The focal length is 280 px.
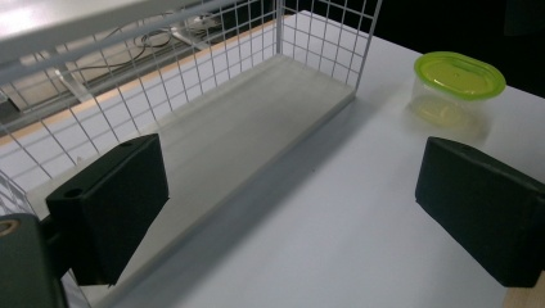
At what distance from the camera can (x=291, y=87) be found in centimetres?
39.9

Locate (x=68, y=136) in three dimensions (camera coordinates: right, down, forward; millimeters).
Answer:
(-254, -21, 346)

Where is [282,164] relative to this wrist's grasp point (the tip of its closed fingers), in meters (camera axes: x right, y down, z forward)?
(0.002, 0.007, 0.210)

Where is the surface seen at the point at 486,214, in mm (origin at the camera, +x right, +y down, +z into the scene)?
(55, 16, 71)

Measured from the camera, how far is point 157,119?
349 millimetres

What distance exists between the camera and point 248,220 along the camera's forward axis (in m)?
0.275

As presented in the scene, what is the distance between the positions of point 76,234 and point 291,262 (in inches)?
8.35

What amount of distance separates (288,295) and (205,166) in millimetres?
152

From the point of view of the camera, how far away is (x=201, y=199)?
272 mm

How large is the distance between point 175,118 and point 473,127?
395 mm

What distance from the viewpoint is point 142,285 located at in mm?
233

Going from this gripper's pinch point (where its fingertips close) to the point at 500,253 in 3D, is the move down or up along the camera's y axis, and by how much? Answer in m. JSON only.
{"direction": "down", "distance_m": 0.018}

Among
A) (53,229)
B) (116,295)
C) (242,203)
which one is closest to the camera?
(53,229)

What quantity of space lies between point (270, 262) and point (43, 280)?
0.726 ft

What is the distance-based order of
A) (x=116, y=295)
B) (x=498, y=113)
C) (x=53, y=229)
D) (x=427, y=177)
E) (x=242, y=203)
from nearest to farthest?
(x=53, y=229), (x=427, y=177), (x=116, y=295), (x=242, y=203), (x=498, y=113)

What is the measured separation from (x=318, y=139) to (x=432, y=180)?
264 millimetres

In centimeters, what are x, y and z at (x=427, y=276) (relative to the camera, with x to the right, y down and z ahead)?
(13.7, 10.9, 24.3)

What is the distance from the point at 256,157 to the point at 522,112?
0.395m

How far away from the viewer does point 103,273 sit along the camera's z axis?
0.066 m

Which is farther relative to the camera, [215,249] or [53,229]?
[215,249]

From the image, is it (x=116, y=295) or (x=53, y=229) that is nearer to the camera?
(x=53, y=229)

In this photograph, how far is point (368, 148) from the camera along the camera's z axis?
0.343 meters

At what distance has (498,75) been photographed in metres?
0.346

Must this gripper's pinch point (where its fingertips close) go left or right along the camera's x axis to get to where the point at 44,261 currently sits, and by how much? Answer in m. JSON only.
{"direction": "left", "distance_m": 0.050}

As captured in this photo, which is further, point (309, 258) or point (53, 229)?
point (309, 258)

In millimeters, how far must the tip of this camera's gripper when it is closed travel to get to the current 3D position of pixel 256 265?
164

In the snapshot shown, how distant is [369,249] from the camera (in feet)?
0.845
